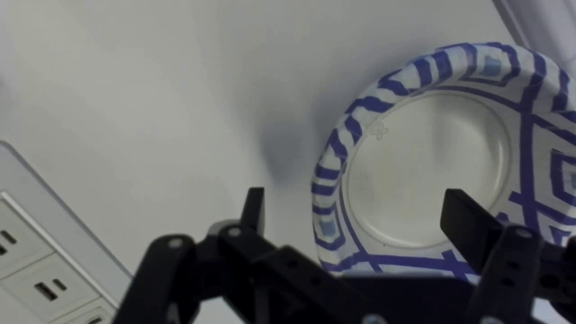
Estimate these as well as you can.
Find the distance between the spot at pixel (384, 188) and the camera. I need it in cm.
19.4 centimeters.

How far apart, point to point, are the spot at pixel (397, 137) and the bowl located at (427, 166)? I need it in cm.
2.7 centimeters.

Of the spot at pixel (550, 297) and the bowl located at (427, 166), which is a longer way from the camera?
The bowl located at (427, 166).

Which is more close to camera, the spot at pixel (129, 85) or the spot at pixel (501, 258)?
The spot at pixel (501, 258).

